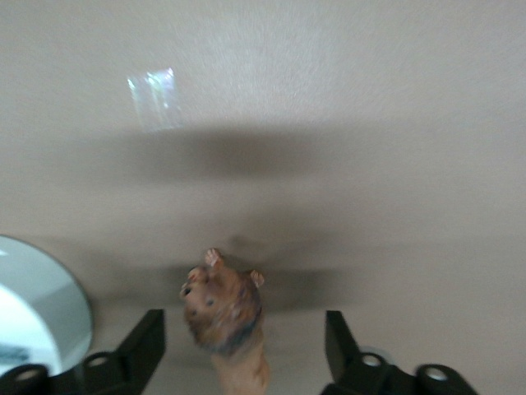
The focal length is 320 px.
[request] How far should you strafe to line up with the lion statue at (223, 316)? Answer in mm. Use a full sentence.
[reply] To line the gripper up with the lion statue at (223, 316), it needs to move 7 mm left.
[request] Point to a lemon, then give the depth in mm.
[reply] I'd need a view that shows the lemon, and this one doesn't.
